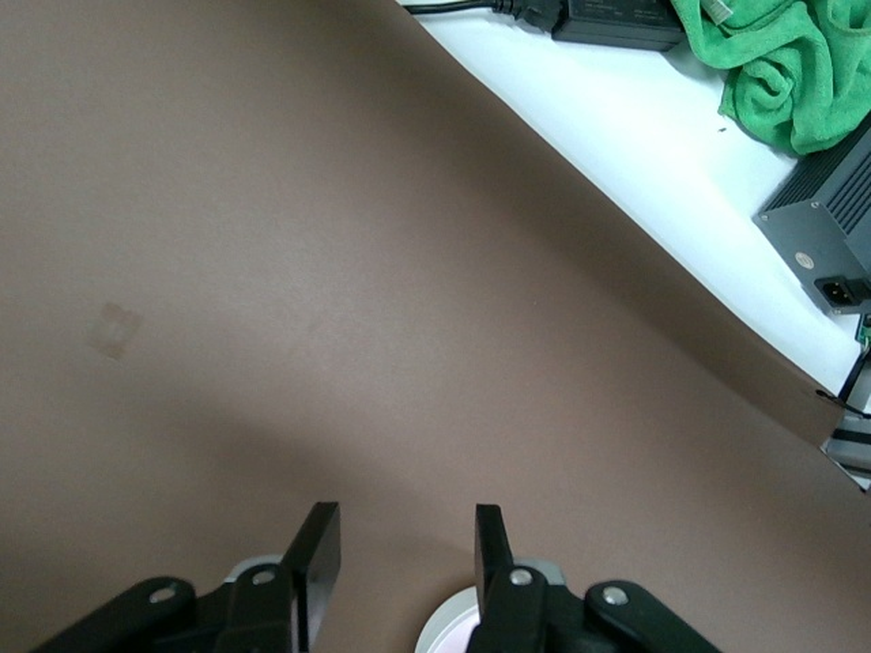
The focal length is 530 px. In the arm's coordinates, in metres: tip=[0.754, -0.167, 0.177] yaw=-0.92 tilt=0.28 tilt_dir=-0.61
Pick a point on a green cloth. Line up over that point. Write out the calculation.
Green cloth: at (798, 70)
Where the gripper would land: (349, 428)
Error right in the picture: about 0.334 m
Error up in the picture: about 0.254 m
Picture right, in the arm's axes = (cos(yaw), sin(yaw)) = (cos(-0.92), sin(-0.92)) = (0.606, -0.796)
Picture up, in the arm's axes = (-sin(yaw), cos(yaw)) = (0.796, 0.606)
Move = error right * picture right + error up * picture up = 0.334 * (0.606, -0.796) + 0.254 * (0.796, 0.606) = (0.405, -0.112) m
New position = tip + move = (0.754, -0.167) + (0.405, -0.112) = (1.159, -0.279) m
Distance to move = sqrt(0.405^2 + (-0.112)^2) = 0.420 m
Lined up before moving (within 0.02 m)? 0.420 >= 0.02, so no
